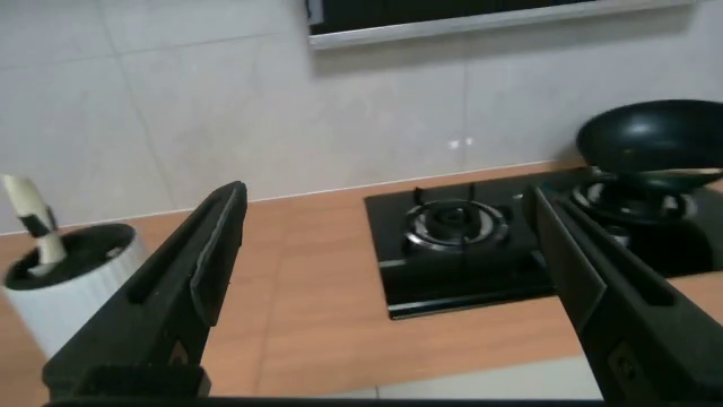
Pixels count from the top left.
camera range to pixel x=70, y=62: 83.1 centimeters
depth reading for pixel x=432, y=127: 99.6 centimeters
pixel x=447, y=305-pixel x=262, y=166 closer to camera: pixel x=447, y=305
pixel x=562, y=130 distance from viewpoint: 104.5 centimeters
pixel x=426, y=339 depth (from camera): 54.2 centimeters
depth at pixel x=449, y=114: 98.4 centimeters
